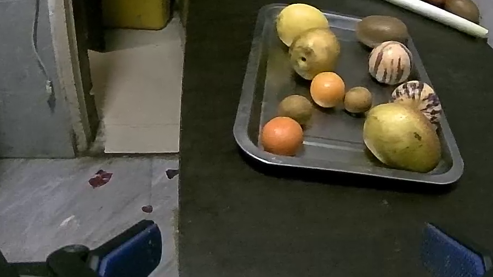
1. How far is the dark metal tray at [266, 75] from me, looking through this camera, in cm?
43 centimetres
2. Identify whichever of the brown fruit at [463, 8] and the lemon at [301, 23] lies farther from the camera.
The brown fruit
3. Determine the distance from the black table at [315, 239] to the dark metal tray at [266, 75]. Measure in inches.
8 inches
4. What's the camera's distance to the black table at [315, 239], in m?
0.28 metres
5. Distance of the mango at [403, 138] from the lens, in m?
0.32 metres
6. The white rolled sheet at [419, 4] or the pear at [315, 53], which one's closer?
The pear
